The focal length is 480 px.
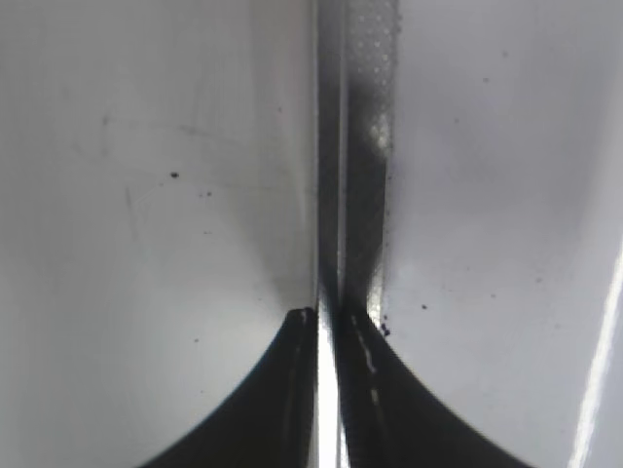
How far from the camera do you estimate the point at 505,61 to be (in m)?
0.096

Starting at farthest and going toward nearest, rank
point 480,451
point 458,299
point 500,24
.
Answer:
1. point 458,299
2. point 500,24
3. point 480,451

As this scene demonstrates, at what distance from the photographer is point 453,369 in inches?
4.81

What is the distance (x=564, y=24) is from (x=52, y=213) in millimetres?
113

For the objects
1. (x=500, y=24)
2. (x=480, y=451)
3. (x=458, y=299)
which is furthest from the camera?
(x=458, y=299)

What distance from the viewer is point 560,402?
128mm

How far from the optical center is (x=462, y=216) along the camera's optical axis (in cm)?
10.8

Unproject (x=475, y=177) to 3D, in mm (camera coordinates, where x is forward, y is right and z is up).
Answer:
(105, 36, 9)

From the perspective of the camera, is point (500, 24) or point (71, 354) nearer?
point (500, 24)

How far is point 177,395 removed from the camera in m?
0.126

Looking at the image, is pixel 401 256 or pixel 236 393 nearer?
pixel 236 393

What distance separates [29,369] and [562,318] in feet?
0.440

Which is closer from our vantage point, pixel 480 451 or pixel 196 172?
pixel 480 451

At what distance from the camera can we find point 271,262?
0.111 meters

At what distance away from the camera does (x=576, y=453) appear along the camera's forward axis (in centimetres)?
13.5

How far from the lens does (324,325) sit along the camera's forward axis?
11.6cm

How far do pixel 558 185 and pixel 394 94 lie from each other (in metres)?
0.043

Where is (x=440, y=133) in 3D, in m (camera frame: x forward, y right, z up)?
(0.101, 0.027, 0.018)

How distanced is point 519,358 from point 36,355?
122mm

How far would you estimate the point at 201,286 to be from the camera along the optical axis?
0.372ft

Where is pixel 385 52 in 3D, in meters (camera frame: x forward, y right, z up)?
(0.093, 0.014, 0.032)
